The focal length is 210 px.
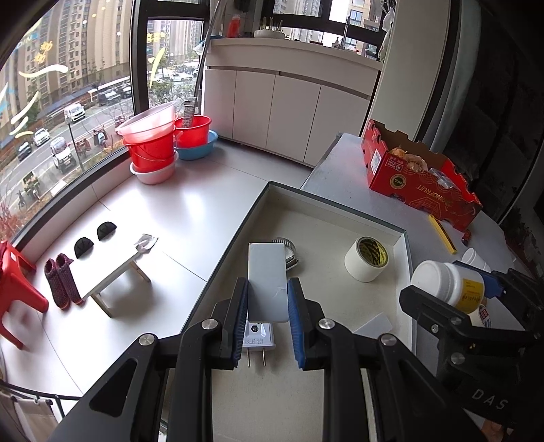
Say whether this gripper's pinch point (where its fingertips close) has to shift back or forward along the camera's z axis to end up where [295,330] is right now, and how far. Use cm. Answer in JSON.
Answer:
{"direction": "back", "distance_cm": 4.8}

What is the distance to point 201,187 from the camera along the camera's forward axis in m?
1.143

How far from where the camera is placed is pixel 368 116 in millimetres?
838

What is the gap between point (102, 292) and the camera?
0.642 m

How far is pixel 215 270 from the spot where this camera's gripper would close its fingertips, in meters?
0.062

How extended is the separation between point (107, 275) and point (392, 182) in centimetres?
80.3

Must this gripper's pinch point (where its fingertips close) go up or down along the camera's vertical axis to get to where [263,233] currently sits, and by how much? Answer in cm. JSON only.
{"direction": "up", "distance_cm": 3.3}

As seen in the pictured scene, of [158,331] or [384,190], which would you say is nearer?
[384,190]

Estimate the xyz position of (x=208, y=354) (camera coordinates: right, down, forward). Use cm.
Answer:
(-2.2, 4.5, 6.5)

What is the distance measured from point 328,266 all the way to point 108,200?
1298mm

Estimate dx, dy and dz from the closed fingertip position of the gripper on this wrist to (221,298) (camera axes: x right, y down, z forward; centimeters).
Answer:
(-4.3, 2.8, 5.8)

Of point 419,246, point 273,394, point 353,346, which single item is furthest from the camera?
point 419,246

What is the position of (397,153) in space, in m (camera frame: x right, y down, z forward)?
(0.349, -0.209, 0.448)

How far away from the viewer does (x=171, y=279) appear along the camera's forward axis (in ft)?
2.473

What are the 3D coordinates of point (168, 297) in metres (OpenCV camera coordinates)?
(-0.373, 0.246, 0.703)

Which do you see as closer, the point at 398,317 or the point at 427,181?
the point at 398,317

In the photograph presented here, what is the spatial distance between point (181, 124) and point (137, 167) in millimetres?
451

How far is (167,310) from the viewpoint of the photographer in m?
0.669

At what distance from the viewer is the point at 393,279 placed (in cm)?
22.7

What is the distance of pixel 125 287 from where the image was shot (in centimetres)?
68.7

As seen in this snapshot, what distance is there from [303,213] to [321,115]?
1.031 metres

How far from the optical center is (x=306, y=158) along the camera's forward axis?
129.0 cm

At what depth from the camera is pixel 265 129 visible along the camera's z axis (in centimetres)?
127.0

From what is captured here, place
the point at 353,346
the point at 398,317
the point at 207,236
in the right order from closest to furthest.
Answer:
1. the point at 353,346
2. the point at 398,317
3. the point at 207,236

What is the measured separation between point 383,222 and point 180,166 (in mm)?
1319

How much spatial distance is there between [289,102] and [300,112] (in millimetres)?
89

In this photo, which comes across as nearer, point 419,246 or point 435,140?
point 419,246
